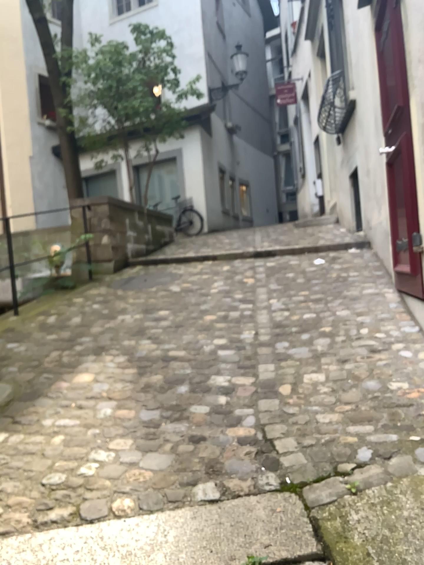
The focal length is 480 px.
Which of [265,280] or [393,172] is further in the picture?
[265,280]

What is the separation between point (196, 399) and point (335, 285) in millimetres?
2004

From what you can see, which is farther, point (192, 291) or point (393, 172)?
point (192, 291)

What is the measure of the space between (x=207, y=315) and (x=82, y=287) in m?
1.89

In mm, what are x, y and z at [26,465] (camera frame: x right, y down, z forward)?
(-683, 701, 1768)

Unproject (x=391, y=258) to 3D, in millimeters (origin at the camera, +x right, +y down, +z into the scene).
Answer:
(1227, -123, 3260)

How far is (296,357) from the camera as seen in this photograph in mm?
2506

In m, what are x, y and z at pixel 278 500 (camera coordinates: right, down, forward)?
(0.21, 0.69, 1.46)

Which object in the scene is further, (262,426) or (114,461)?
(262,426)

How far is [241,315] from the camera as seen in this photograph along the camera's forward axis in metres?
3.32

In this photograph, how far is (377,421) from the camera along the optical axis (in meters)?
1.80

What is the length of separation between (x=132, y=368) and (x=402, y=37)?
2.12 meters

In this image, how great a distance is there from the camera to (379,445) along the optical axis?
5.42 ft

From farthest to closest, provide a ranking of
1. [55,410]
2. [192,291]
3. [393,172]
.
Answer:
1. [192,291]
2. [393,172]
3. [55,410]

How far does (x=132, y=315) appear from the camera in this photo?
3.53 metres

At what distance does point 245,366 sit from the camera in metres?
2.49

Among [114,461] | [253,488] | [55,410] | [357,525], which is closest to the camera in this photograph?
[357,525]

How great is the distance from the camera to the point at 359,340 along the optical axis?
2586mm

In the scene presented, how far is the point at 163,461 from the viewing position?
172 centimetres

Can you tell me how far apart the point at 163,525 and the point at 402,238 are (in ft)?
7.34

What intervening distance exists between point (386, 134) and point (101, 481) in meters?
2.34

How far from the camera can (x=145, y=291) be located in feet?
13.9

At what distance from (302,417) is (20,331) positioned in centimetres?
229
